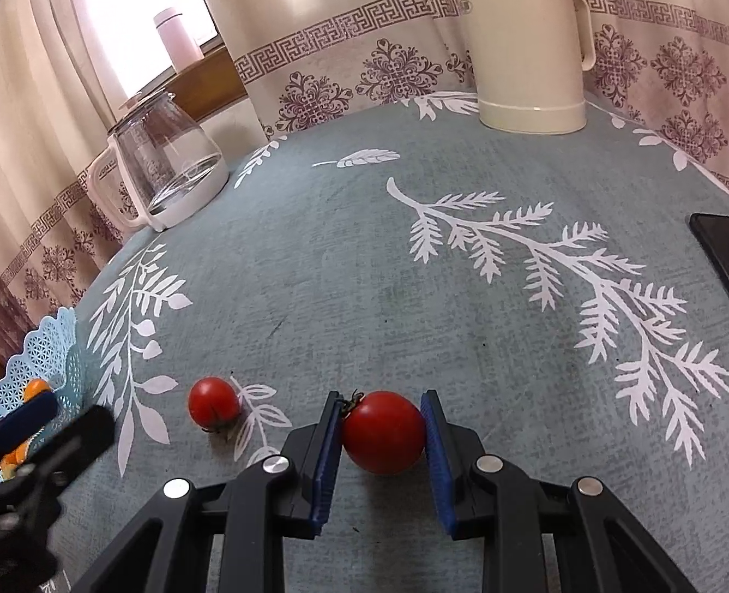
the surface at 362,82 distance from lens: 49 cm
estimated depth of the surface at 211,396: 15 cm
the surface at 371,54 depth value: 45 cm
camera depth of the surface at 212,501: 6 cm
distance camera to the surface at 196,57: 48 cm
